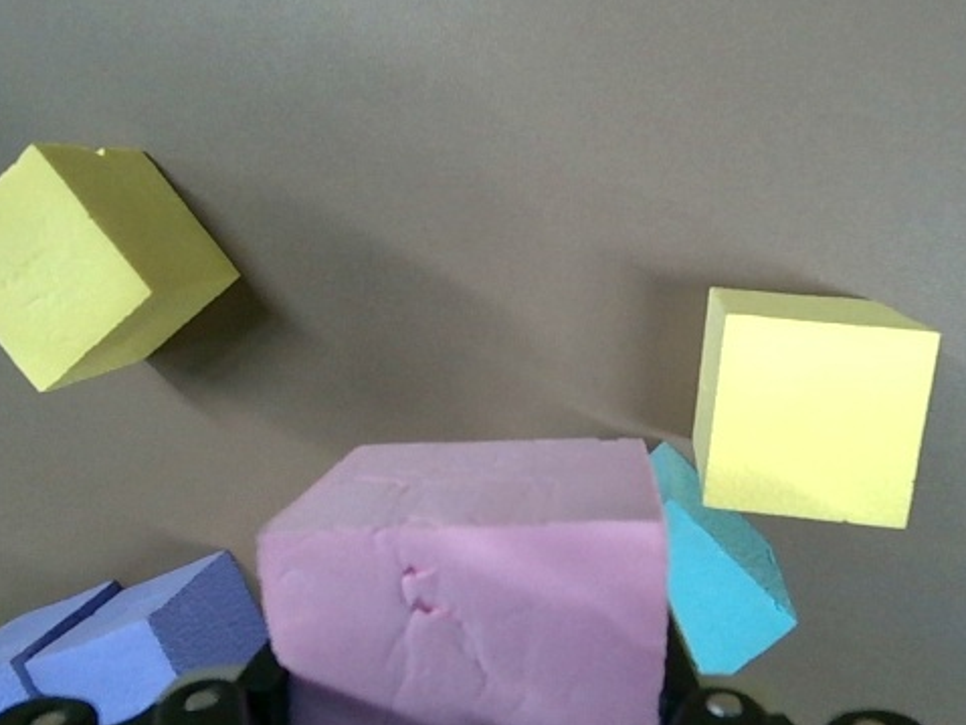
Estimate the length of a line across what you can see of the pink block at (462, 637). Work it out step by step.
Actual size ≈ 5.9 cm
Endpoints: (273, 643), (663, 632)
Size in the image = √((663 − 273)² + (643 − 632)²) = 390 px
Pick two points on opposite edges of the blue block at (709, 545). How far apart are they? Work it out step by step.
Actual size ≈ 7.9 cm
Endpoints: (673, 448), (751, 658)
Size in the image = √((751 − 673)² + (658 − 448)²) = 224 px
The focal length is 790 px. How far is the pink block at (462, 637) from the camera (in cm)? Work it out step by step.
Distance from the camera = focal length × actual size / size in the image = 790 × 5.9 / 390 = 12.0 cm
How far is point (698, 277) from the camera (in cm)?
28.7
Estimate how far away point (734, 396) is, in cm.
23.0
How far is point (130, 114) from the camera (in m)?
0.306
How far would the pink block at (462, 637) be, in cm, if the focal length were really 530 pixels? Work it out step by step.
Distance from the camera = focal length × actual size / size in the image = 530 × 5.9 / 390 = 8.0 cm
